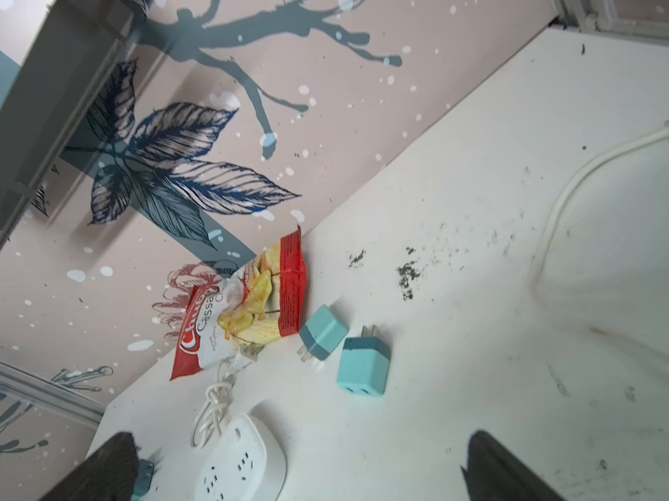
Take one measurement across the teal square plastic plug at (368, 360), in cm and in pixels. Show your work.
Physical size: about 4.4 cm
Edge pixels: (341, 355), (388, 364)
Size in the image = sqrt((388 - 341)^2 + (364 - 355)^2) = 48 px
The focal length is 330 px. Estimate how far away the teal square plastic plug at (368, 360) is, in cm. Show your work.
Depth = focal length * physical size / size in the image = 330 * 4.4 / 48 = 30.3 cm
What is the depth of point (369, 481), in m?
0.265
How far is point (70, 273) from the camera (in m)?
0.656
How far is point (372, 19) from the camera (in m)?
0.443
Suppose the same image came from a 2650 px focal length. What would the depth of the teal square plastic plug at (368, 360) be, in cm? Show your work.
Depth = focal length * physical size / size in the image = 2650 * 4.4 / 48 = 242.9 cm
